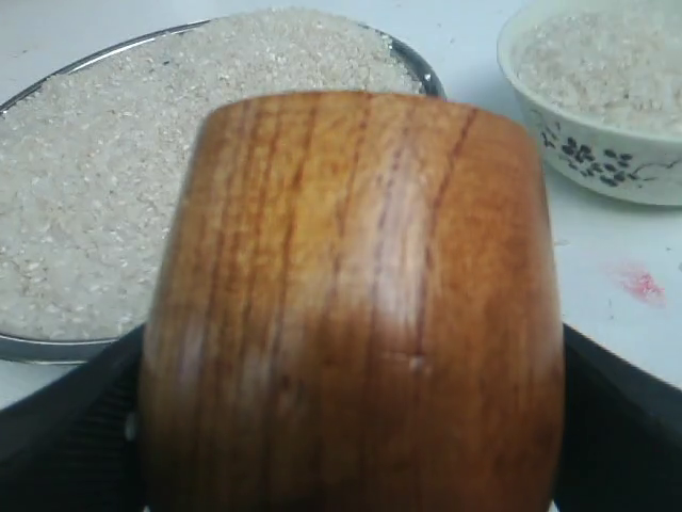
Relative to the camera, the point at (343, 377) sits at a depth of 6.7 centimeters.
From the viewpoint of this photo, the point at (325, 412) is 6.7 centimeters away.
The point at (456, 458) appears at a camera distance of 6.9 centimeters.
